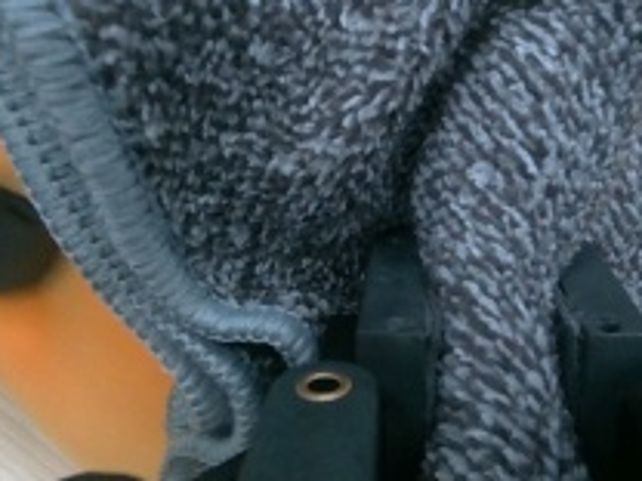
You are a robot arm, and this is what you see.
Please compute the straight-line distance between the point at [375, 214] and the grey cloth located at [384, 84]. Give it in cm. Digits only.
Answer:
1.8
the grey cloth located at [384, 84] further than 10 centimeters from cam
Answer:
No
The point at [115, 180] — depth (cm)? Digits only.
Answer:
8.4
Of the point at [375, 214] and the point at [461, 479], which sits deeper in the scene?
Answer:
point at [375, 214]
Measure the straight-line distance from the point at [609, 149] to the point at [461, 479]. Give it in cm. Digits only.
Answer:
4.9
